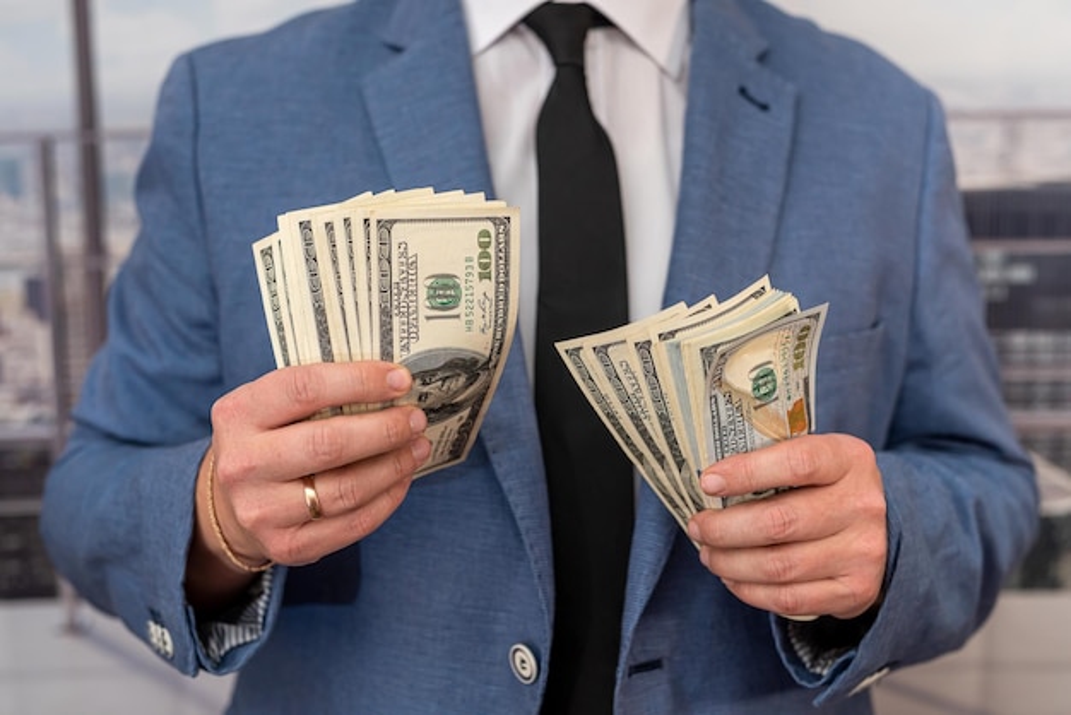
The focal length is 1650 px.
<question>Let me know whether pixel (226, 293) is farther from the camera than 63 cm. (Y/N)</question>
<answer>Y.</answer>
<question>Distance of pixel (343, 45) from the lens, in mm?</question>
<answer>Pixel (343, 45) sits about 1130 mm away.</answer>
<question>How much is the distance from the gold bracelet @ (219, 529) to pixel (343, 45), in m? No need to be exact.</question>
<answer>0.35 m or so.</answer>
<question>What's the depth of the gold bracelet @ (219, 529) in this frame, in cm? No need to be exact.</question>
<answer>Looks like 98 cm.</answer>
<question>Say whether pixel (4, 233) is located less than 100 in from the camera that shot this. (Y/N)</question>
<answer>Y.</answer>
